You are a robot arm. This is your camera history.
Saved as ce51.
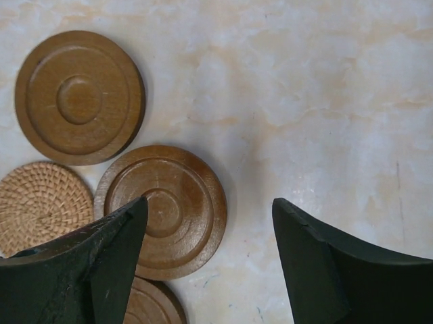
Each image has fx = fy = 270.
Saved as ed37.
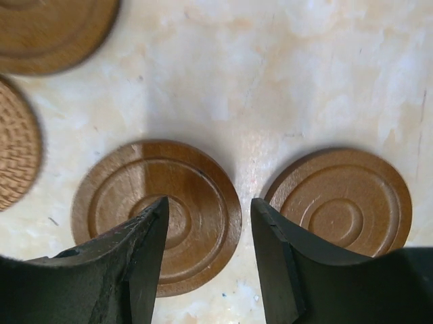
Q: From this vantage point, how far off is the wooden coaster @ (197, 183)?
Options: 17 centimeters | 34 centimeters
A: 17 centimeters
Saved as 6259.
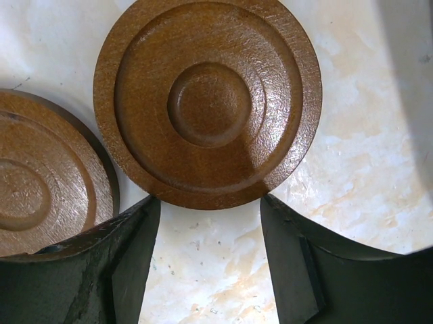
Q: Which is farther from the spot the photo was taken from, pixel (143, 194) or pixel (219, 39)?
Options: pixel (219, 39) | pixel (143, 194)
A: pixel (143, 194)
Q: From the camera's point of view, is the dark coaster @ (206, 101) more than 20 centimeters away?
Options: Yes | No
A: No
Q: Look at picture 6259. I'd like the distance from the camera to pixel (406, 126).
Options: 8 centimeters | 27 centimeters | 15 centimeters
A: 15 centimeters
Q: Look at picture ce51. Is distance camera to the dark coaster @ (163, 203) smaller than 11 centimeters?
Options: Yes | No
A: No
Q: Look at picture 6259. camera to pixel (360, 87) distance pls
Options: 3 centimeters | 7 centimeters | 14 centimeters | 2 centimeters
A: 14 centimeters
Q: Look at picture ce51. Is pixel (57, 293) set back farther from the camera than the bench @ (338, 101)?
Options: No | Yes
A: No
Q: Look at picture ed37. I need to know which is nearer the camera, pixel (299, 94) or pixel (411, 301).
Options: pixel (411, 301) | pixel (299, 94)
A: pixel (411, 301)
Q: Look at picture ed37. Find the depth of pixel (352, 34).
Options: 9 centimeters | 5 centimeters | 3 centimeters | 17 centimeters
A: 17 centimeters
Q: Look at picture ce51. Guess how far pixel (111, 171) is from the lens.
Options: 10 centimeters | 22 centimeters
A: 22 centimeters
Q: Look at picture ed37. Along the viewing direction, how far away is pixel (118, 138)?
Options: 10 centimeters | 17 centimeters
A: 17 centimeters
